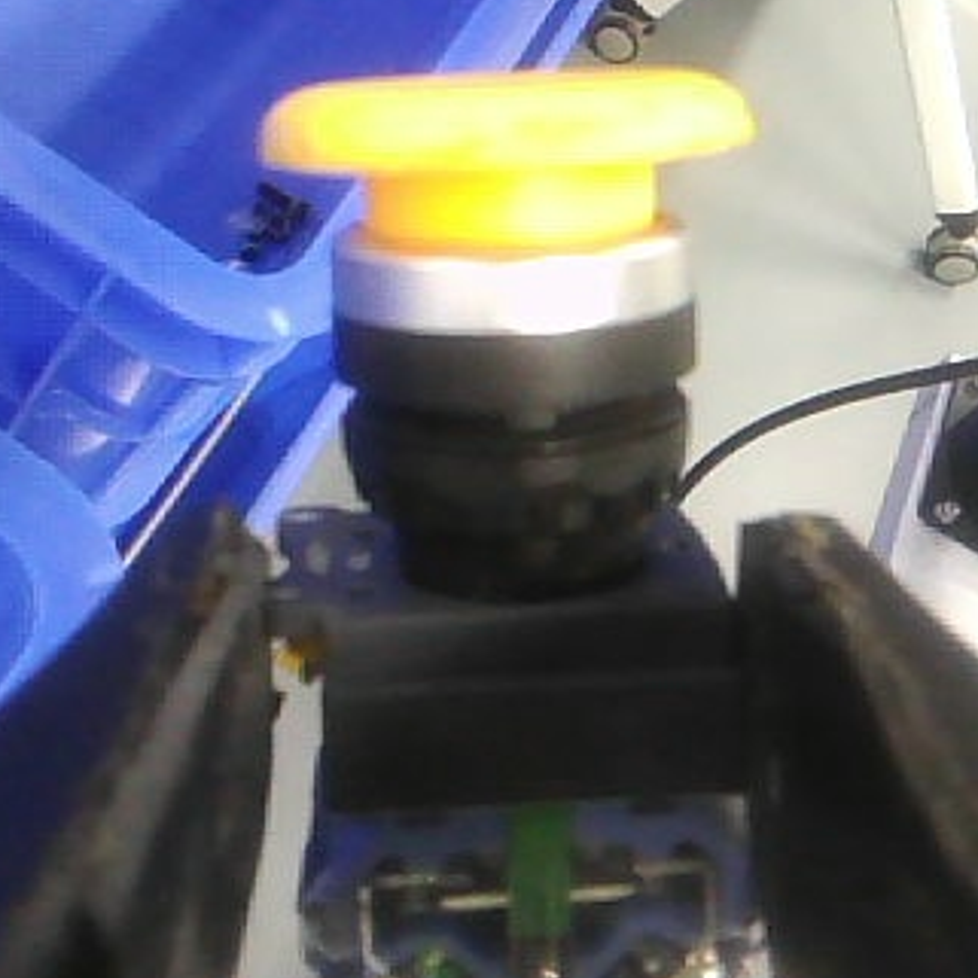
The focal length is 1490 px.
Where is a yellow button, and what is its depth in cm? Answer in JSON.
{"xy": [479, 159], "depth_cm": 10.0}
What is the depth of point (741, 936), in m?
0.111
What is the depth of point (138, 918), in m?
0.079
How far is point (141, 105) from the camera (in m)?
0.505
